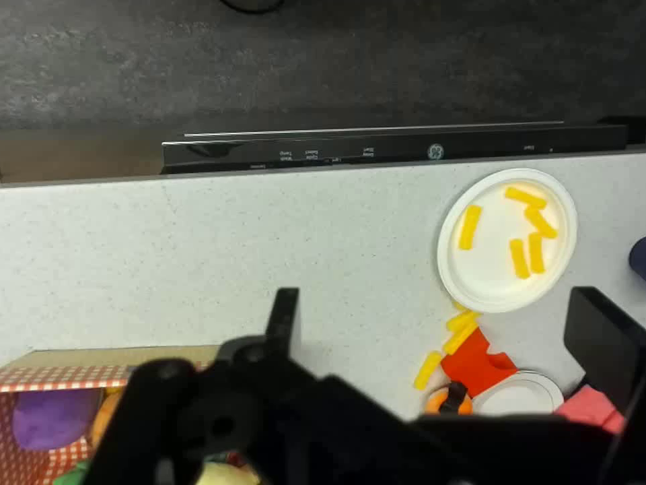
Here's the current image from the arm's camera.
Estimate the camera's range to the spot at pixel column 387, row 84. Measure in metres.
around 1.294 metres
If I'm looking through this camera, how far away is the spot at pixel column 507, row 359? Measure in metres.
around 0.626 metres
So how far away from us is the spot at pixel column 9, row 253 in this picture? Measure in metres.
around 0.482 metres
